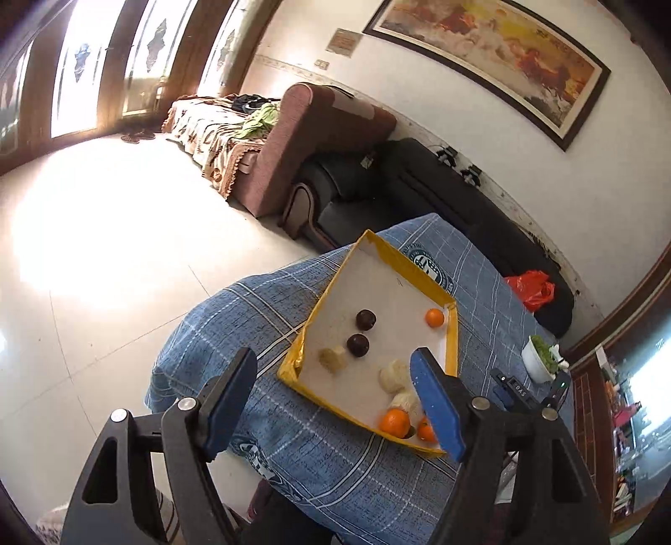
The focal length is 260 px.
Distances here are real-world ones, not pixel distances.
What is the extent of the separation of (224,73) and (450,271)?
3.164 meters

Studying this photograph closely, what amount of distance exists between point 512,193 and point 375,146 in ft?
3.490

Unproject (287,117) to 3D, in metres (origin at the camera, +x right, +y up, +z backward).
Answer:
(-0.242, 0.860, -1.135)

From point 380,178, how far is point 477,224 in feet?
2.356

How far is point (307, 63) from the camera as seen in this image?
6.138 feet

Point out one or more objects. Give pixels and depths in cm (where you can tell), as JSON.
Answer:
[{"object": "black sofa", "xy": [440, 197], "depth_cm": 153.4}, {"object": "yellow-rimmed tray", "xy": [302, 336], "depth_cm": 25.3}, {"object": "tiled floor", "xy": [105, 235]}]

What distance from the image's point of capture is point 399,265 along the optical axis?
1.558 feet

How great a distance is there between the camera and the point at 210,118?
1.530 metres

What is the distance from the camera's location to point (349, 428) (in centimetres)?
24.7

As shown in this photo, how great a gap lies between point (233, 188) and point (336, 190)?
741 mm

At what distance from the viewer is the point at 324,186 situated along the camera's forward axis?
54.24 inches

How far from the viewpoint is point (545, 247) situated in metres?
1.404

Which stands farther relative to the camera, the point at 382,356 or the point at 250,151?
the point at 250,151

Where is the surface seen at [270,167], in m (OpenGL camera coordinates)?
(-0.361, 0.654, -1.331)

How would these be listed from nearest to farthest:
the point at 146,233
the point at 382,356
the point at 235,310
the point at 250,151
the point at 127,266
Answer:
the point at 235,310
the point at 382,356
the point at 127,266
the point at 146,233
the point at 250,151

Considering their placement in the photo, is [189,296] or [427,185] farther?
[427,185]

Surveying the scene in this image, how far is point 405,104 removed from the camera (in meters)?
1.622

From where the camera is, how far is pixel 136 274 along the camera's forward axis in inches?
37.87
